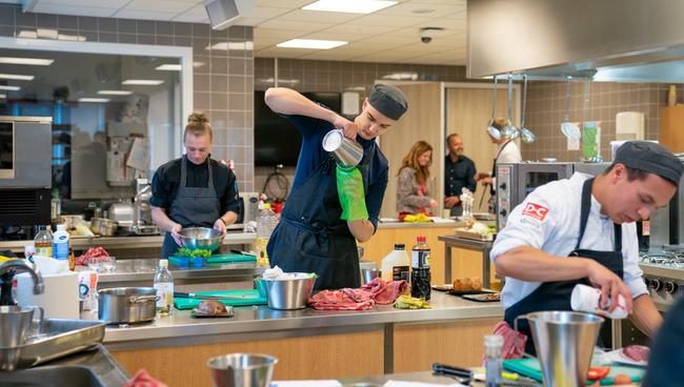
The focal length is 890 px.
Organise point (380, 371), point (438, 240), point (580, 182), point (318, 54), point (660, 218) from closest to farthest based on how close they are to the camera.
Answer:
1. point (580, 182)
2. point (380, 371)
3. point (660, 218)
4. point (438, 240)
5. point (318, 54)

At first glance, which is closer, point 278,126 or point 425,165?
point 425,165

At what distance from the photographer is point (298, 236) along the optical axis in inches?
154

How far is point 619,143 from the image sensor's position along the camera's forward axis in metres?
5.45

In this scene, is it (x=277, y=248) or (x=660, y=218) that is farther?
(x=660, y=218)

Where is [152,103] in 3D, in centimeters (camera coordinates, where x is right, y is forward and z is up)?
(-191, 896, 90)

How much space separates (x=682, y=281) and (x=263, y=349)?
92.8 inches

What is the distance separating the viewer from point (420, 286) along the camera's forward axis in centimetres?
379

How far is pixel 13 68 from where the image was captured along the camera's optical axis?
8430mm

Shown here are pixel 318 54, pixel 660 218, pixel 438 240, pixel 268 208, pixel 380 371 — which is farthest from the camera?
pixel 318 54

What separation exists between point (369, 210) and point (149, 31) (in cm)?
512

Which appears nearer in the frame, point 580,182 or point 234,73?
point 580,182

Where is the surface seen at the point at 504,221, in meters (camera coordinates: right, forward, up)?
(1.13, 6.20, -0.19)

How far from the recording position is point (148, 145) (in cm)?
888

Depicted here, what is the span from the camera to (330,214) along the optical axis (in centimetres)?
388

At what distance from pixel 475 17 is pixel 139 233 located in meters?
3.12

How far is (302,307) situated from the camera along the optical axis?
11.9 feet

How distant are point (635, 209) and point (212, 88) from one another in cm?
644

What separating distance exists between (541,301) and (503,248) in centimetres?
23

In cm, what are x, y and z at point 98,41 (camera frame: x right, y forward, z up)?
(-227, 830, 141)

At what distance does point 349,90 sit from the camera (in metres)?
12.3

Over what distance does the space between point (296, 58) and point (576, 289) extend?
31.8 ft

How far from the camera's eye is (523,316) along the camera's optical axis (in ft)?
8.27
